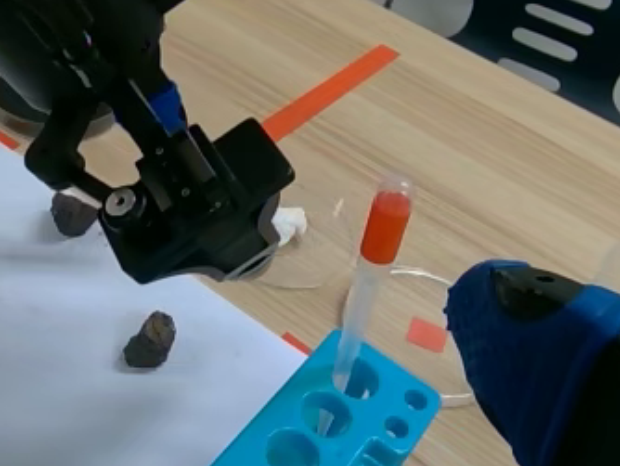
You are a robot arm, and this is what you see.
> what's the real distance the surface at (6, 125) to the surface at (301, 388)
27.9 centimeters.
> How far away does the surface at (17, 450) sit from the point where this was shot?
29.8 centimeters.
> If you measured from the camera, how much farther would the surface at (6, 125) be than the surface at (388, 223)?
22.1 centimeters.
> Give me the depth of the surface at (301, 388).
27.5 centimeters.
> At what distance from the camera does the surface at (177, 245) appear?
24.4 centimeters.
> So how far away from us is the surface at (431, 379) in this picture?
39.0 centimeters.
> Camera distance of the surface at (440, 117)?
58.1 centimeters.
